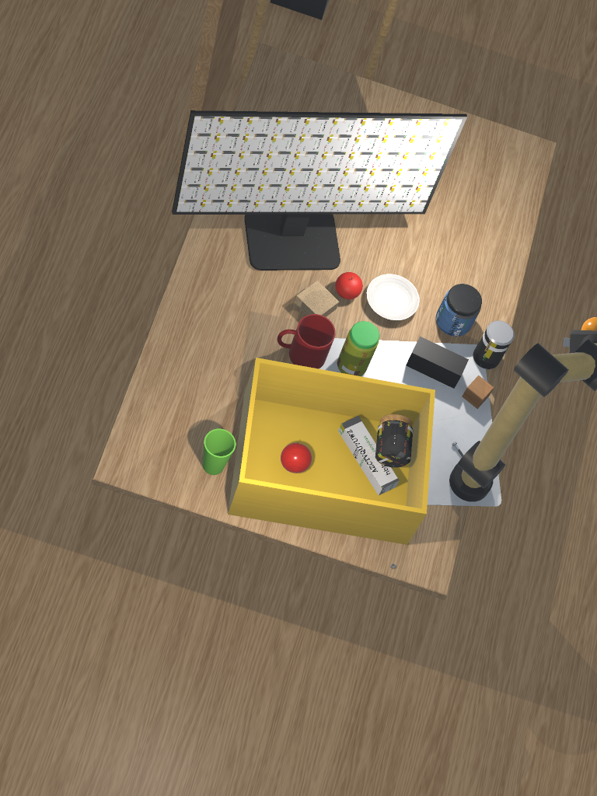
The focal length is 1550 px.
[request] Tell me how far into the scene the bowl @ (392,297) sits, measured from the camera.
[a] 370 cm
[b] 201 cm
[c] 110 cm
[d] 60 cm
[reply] a
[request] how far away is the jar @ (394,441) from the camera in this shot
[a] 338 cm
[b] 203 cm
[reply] a
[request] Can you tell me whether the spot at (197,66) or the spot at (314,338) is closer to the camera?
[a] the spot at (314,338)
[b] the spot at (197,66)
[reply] a
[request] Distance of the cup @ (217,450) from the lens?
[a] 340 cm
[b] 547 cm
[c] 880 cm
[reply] a
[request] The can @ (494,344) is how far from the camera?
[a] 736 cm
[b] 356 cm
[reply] b
